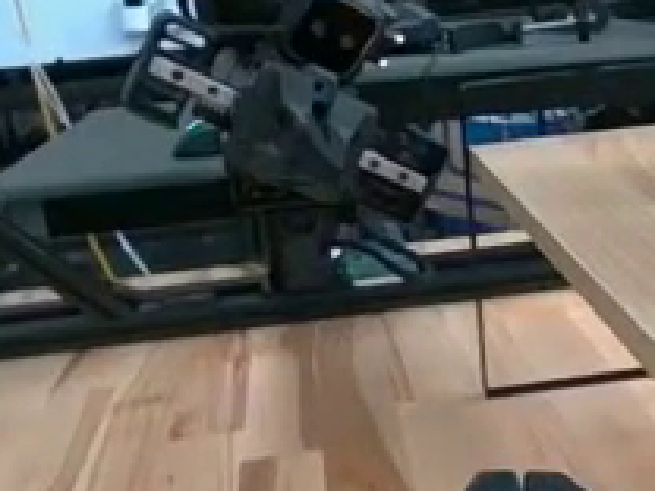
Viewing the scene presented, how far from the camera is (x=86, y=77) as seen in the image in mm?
3626

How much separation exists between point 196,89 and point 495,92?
546 millimetres

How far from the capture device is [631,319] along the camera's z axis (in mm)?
268

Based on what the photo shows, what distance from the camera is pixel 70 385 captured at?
698 millimetres

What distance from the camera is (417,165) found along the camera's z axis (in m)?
0.609

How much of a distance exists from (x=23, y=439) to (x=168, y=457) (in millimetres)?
105

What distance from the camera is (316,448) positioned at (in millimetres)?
551

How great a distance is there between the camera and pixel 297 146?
1.769ft

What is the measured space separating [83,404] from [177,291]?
0.586 ft

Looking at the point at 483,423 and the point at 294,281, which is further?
the point at 294,281

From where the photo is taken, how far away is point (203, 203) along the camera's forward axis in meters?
1.088

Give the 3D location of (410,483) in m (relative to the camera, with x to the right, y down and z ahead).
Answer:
(0.042, 0.119, 0.500)

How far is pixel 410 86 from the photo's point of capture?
104.5 cm

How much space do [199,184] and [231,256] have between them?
8.9cm

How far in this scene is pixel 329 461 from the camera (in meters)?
0.536

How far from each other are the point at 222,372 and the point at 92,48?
3.099 meters

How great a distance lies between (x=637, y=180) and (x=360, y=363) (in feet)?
0.945

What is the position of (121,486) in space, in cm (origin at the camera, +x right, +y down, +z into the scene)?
(-10.6, 12.7, 53.9)

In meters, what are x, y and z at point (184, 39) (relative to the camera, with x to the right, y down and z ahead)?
(-0.074, -0.108, 0.567)
